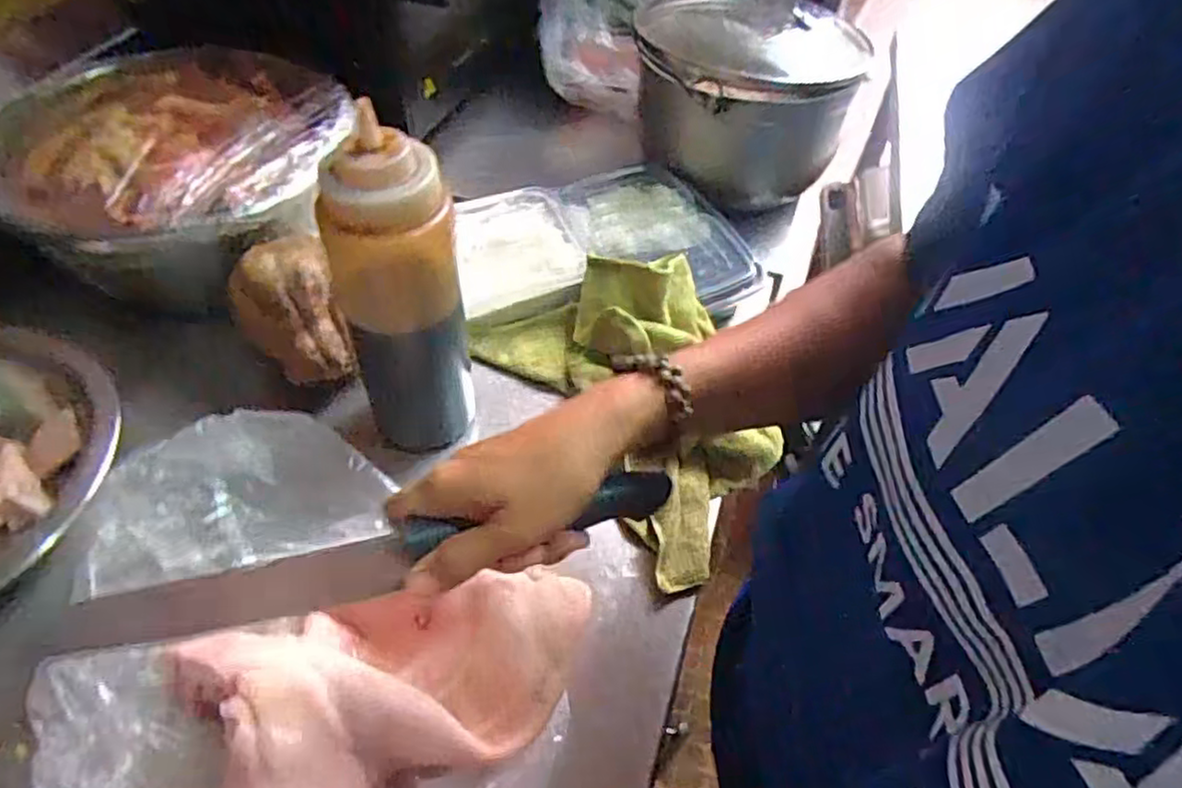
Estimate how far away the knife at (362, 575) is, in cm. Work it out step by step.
Edge pixels: (52, 643), (671, 492)
Actual size across the line of sight ≈ 30.1 cm
Size in pixels = sqrt((671 - 52)^2 + (643 - 492)^2) = 637 px
Focal length ≈ 690 px
Depth = focal length * actual size / size in pixels = 690 * 30.1 / 637 = 32.6 cm
